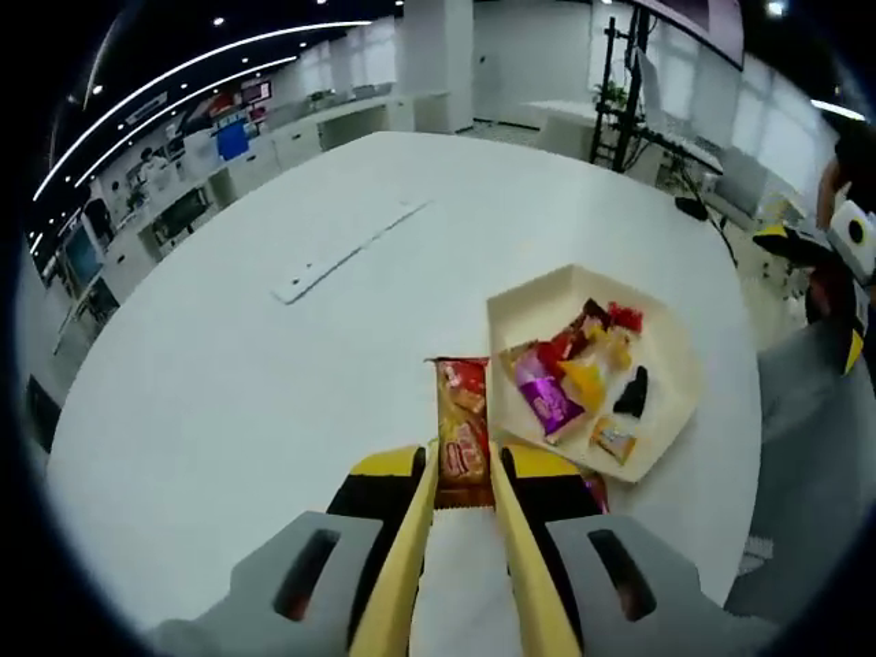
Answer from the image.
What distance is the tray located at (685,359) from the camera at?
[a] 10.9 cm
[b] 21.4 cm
[b] 21.4 cm

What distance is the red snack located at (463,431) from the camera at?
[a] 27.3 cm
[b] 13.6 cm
[b] 13.6 cm

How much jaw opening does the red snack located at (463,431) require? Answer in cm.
2.3 cm

